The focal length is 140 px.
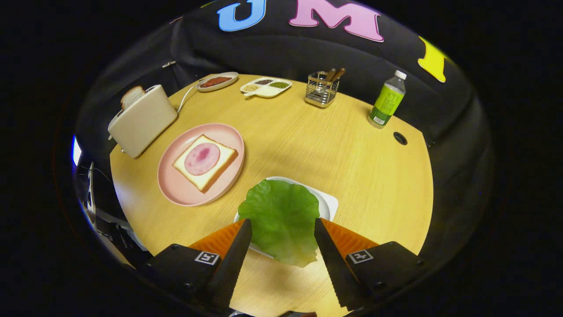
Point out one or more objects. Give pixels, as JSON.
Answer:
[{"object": "lettuce", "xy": [281, 215]}]

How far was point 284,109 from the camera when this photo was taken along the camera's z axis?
1.223 ft

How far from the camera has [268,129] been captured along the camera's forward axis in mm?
325

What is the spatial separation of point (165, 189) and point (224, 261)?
23.5 cm

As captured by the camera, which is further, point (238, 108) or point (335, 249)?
point (238, 108)

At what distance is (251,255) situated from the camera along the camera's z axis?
174mm

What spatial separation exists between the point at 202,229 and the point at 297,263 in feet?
0.547

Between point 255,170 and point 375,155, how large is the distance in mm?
263

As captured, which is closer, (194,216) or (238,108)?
(194,216)

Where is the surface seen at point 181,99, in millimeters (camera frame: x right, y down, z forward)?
(-464, -333, 458)

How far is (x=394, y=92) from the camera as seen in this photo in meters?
0.228

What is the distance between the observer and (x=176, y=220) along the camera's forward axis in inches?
7.65

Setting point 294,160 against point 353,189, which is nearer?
point 353,189

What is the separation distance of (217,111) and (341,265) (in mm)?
473

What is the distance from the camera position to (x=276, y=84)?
17.61 inches

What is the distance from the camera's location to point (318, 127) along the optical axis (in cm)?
33.1

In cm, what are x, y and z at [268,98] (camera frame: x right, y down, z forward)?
(-5.1, -23.5, 40.9)

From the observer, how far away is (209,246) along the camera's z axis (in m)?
0.081
